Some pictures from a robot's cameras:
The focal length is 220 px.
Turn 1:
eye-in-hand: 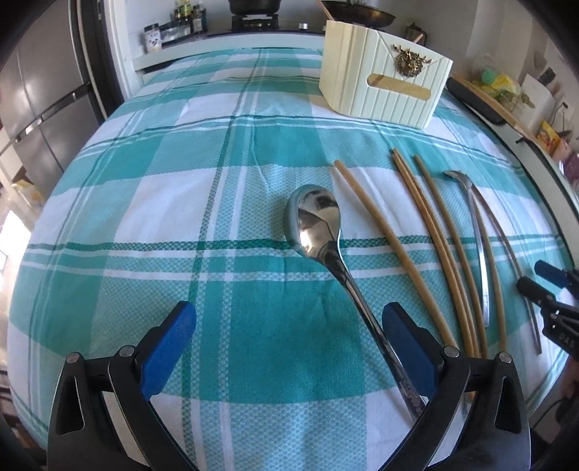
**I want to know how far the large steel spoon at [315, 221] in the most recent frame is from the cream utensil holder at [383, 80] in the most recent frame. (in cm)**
approx 22cm

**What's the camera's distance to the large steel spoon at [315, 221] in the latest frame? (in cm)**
About 14cm.

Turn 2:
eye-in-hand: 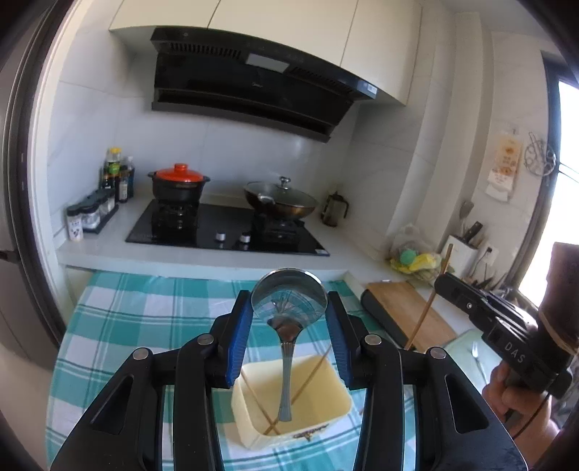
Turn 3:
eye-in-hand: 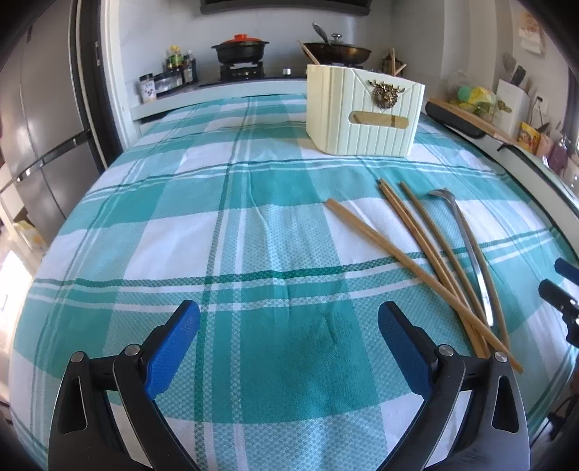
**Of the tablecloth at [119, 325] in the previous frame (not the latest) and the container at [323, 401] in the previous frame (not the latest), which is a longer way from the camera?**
The farther one is the tablecloth.

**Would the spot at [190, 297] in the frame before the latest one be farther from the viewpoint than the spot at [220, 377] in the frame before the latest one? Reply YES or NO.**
YES

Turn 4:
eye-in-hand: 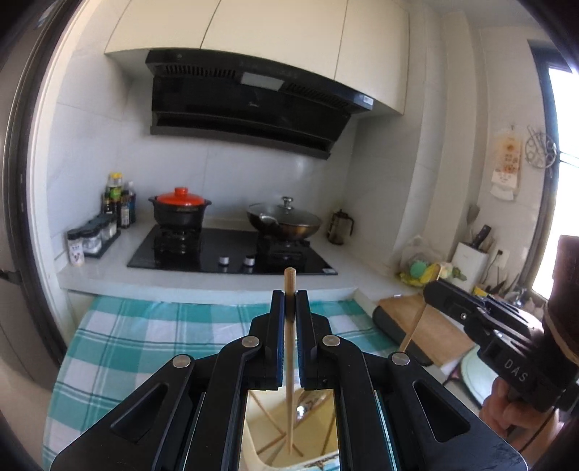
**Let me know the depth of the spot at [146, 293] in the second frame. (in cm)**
51cm, roughly.

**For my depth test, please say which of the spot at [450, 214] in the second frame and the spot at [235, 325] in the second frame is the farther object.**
The spot at [450, 214] in the second frame, it's more distant.

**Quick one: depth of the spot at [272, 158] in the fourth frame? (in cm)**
Looks like 109cm.

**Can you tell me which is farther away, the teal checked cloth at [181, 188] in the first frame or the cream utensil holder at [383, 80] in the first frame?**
The more distant is the cream utensil holder.

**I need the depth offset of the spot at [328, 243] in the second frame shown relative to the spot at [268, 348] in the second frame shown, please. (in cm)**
The spot at [328, 243] in the second frame shown is farther by 51cm.

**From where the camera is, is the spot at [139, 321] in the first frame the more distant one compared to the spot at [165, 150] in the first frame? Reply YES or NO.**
NO

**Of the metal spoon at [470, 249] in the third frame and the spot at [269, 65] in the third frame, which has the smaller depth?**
That's the metal spoon at [470, 249] in the third frame.

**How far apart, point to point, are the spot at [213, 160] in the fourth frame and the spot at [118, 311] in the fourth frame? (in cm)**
Straight line: 80cm.

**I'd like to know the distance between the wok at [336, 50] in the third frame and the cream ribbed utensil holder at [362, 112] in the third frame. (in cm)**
Approximately 71cm.

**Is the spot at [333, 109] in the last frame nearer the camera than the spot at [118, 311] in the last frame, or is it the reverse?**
The nearer one is the spot at [118, 311] in the last frame.

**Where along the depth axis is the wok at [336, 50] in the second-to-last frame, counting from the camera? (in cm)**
Looks like 64cm.

